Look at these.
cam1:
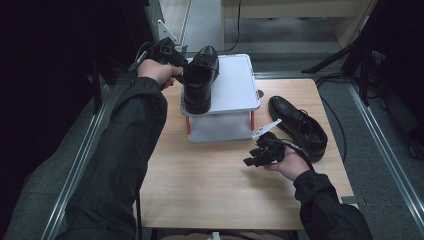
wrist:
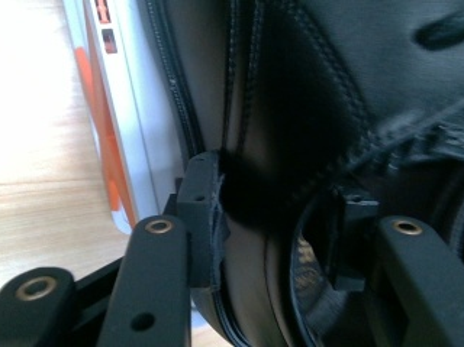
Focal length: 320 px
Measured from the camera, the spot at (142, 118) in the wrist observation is 14.7 centimeters away.
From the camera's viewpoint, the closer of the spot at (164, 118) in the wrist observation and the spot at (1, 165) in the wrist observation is the spot at (164, 118) in the wrist observation.
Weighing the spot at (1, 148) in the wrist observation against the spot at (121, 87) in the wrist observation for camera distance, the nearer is the spot at (121, 87) in the wrist observation.
